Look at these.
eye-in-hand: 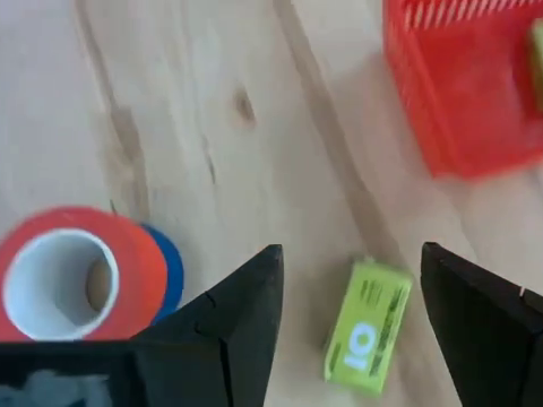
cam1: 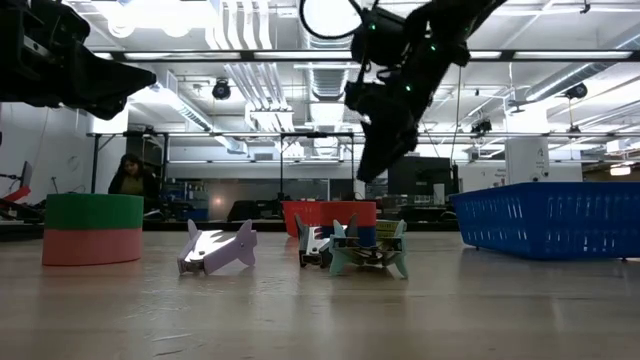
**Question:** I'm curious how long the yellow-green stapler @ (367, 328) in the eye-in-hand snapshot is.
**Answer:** Around 58 mm, longest side.

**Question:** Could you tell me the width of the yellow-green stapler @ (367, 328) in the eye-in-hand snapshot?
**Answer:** It measures about 29 mm.

